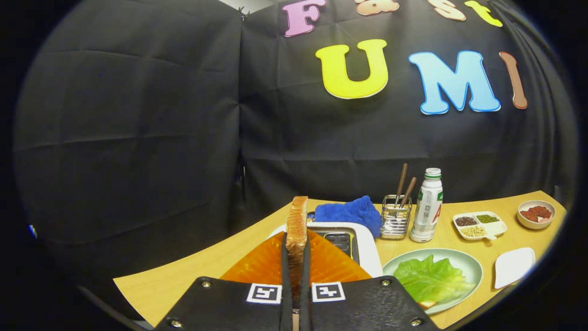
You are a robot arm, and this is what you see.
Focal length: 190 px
Which one is closer to the lens, the orange mat located at 268,263 or pixel 379,224, in this image? Answer: The orange mat located at 268,263.
Where along the depth axis is the toaster located at 351,234, counting from the camera? Answer: 20.9 cm.
depth from camera for pixel 401,89 Answer: 60.7 cm.
